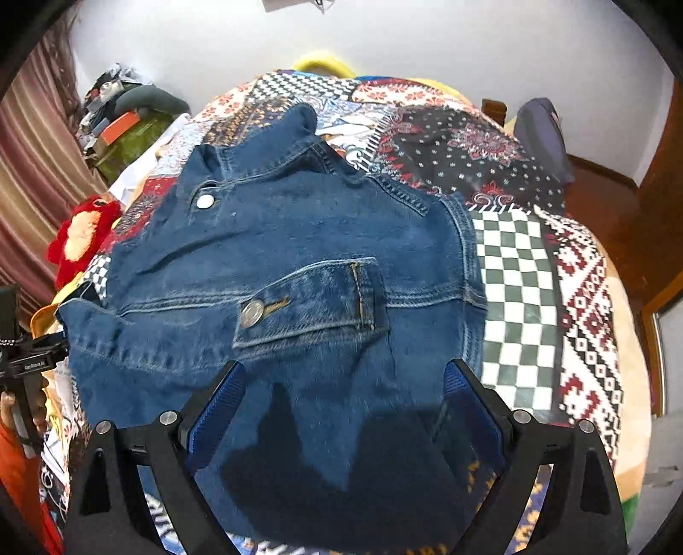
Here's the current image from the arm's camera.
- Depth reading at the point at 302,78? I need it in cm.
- 44.6 cm
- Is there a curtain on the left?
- Yes, a striped curtain hangs on the left side.
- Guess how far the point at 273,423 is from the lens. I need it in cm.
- 14.0 cm
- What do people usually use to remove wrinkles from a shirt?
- An iron or a steamer
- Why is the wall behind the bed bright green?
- The wall behind the bed is actually white, not bright green.
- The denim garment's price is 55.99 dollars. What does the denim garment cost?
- The denim garment costs 55.99 dollars.
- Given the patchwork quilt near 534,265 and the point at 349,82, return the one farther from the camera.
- the point at 349,82
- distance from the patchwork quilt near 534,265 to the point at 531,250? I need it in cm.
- 1.8 cm
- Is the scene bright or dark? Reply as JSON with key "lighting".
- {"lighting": "bright"}
